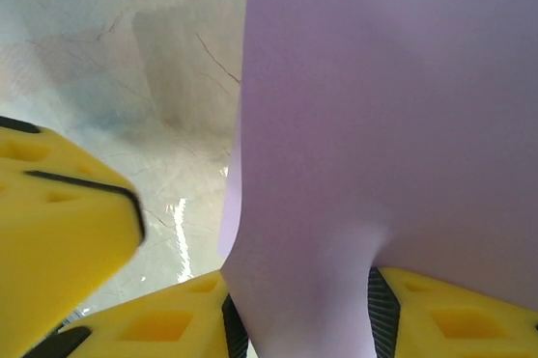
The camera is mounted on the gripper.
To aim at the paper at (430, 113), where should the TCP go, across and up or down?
Right 2.1 centimeters, up 4.7 centimeters
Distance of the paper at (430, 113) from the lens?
6.8 centimeters
